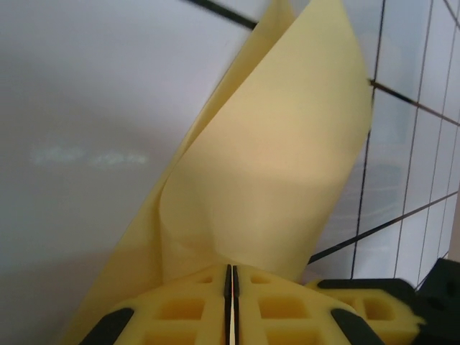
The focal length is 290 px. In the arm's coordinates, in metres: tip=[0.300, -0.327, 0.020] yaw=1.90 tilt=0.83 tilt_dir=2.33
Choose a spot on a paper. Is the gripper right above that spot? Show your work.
Paper: pixel (246, 193)
Going straight down, the gripper lands at: (214, 268)
Error right in the picture ≈ 0.016 m
Error up in the picture ≈ 0.024 m
Picture right, in the arm's axes = (cos(yaw), sin(yaw)) = (cos(1.90), sin(1.90)) = (-0.323, 0.946)
Picture up, in the arm's axes = (-sin(yaw), cos(yaw)) = (-0.946, -0.323)
Move = error right × picture right + error up × picture up = 0.016 × (-0.323, 0.946) + 0.024 × (-0.946, -0.323) = (-0.028, 0.007) m
Target = tip + move = (0.300, -0.327) + (-0.028, 0.007) = (0.272, -0.320) m
Length of the move = √((-0.028)² + 0.007²) = 0.029 m
Lined up (within 0.02 m)? 0.029 ≥ 0.02, so no
